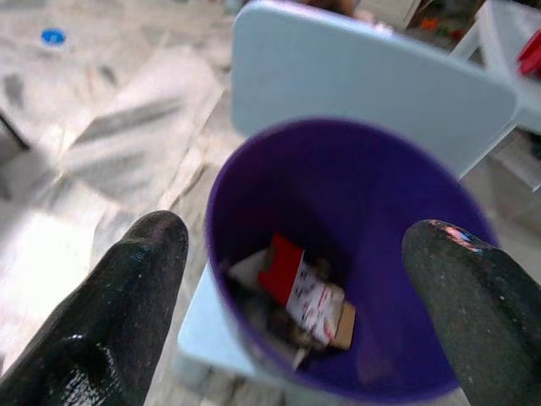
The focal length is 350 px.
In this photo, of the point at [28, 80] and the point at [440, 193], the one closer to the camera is the point at [440, 193].
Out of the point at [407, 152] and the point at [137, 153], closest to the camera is the point at [407, 152].
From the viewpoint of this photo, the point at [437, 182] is thirty-seven centimetres away.
